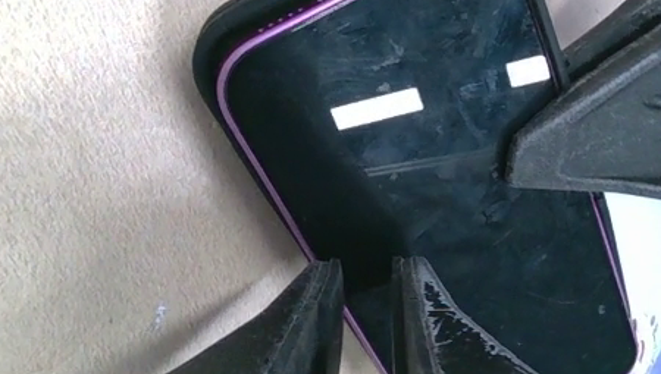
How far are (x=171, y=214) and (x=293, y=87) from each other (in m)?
0.041

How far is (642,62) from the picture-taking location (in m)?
0.133

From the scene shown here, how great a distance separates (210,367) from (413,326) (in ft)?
0.107

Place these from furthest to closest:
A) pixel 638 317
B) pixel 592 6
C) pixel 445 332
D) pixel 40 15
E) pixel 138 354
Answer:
pixel 638 317 → pixel 592 6 → pixel 138 354 → pixel 40 15 → pixel 445 332

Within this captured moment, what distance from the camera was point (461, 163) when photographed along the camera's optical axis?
0.146 meters

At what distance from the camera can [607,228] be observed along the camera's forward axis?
16.3 centimetres

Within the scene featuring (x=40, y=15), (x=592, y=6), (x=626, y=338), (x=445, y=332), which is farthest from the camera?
(x=592, y=6)

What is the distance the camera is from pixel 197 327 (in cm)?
15.4

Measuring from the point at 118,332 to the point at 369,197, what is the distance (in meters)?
0.062

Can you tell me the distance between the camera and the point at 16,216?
0.128 metres

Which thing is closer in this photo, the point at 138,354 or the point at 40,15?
the point at 40,15

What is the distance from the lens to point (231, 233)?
15.4cm

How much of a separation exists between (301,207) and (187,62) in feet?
0.132

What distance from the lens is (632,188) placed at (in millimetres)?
146

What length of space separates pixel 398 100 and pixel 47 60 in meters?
0.070

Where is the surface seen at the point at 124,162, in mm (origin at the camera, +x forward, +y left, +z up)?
(137, 43, 5)

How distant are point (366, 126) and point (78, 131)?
58 millimetres

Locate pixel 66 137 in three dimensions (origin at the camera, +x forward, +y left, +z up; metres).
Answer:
(0.130, 0.051, 0.010)

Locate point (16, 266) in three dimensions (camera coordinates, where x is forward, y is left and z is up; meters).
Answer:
(0.129, 0.060, -0.015)

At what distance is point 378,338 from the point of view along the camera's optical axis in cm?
16.1

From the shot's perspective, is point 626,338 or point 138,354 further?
point 626,338

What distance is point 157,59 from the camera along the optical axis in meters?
0.137

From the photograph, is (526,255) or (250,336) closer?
(250,336)
